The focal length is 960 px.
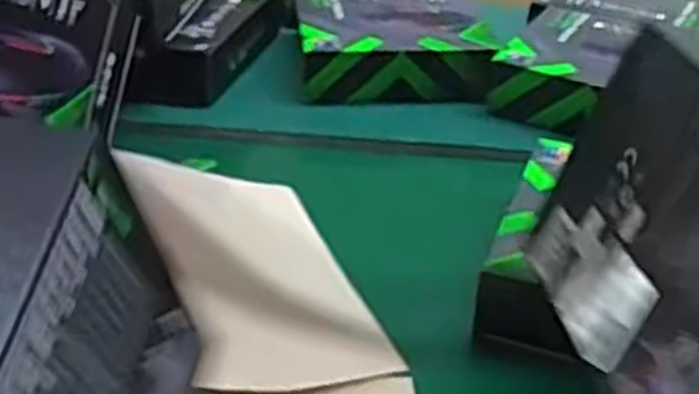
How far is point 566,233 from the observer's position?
54.0 cm

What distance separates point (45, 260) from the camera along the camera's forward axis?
297 mm

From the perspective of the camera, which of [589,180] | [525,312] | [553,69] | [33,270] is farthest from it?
[553,69]

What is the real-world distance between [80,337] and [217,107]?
0.576 m

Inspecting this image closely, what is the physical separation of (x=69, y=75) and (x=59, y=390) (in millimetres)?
466

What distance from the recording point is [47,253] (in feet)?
0.976

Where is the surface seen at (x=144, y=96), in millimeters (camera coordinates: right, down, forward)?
(-179, -88, 830)

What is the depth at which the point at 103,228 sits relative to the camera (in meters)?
0.332

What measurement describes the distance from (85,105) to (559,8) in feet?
1.571

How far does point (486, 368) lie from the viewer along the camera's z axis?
63.0cm

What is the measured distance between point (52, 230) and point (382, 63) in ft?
1.922

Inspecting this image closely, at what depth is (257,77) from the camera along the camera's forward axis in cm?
92.5

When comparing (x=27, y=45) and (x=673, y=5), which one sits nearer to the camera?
(x=27, y=45)

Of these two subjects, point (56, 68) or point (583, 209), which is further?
point (56, 68)

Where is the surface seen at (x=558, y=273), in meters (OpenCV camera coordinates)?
(0.116, 0.042, 0.536)

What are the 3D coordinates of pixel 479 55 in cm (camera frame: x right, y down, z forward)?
(11.6, -12.6, 85.3)

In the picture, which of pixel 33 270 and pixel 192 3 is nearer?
pixel 33 270

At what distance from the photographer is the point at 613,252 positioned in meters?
0.503

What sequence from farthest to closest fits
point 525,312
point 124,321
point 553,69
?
point 553,69
point 525,312
point 124,321

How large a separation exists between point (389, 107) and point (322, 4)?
122mm

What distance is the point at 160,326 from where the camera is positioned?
0.387 meters

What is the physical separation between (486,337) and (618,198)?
0.162m

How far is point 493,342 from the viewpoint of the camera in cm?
62.9
